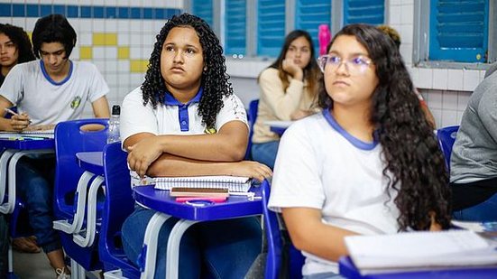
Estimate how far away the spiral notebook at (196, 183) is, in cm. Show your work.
Edge pixels: (153, 182), (251, 184)
True size parallel to the image plane ≈ 33.1 cm
Apparent size = √((251 - 153)² + (184 - 182)²) = 98 px
Focal length ≈ 750 px
Depth = focal length × true size / apparent size = 750 × 33.1 / 98 = 253.3 cm
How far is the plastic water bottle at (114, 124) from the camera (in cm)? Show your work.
Edge pixels: (114, 104), (113, 142)
True size parallel to the image plane ≈ 19.6 cm
Apparent size = √((114 - 113)² + (142 - 104)²) = 38 px
Depth = focal length × true size / apparent size = 750 × 19.6 / 38 = 386.8 cm
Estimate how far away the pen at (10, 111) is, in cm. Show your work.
Edge pixels: (4, 108), (18, 114)
True size parallel to the image plane ≈ 8.4 cm
Apparent size = √((18 - 4)² + (114 - 108)²) = 15 px
Depth = focal length × true size / apparent size = 750 × 8.4 / 15 = 420.0 cm
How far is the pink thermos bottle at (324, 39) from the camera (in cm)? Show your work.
Edge pixels: (324, 24), (324, 54)
True size parallel to the image plane ≈ 24.0 cm
Apparent size = 54 - 24 = 30 px
Depth = focal length × true size / apparent size = 750 × 24.0 / 30 = 600.0 cm
